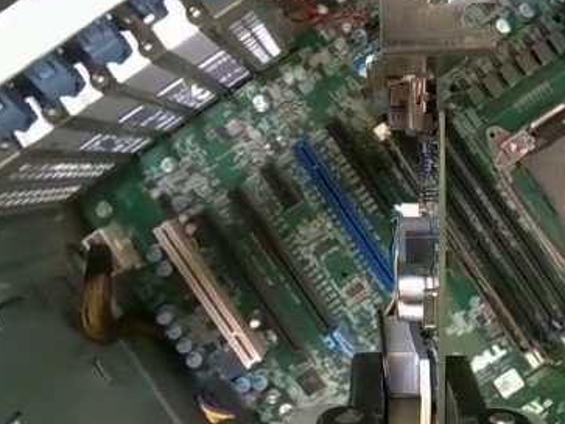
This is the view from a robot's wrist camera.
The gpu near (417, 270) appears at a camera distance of 144 millimeters.
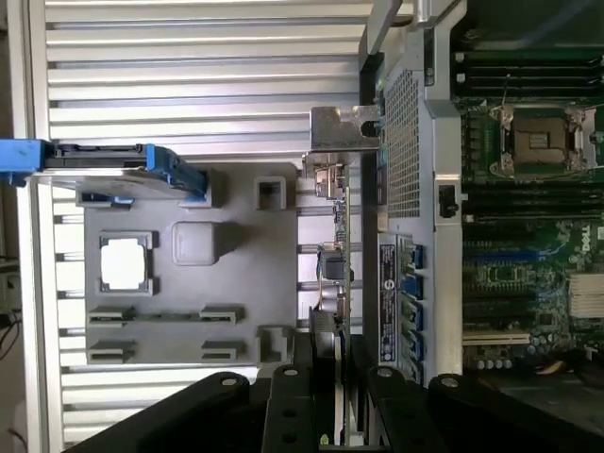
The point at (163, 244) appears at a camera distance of 379 millimeters.
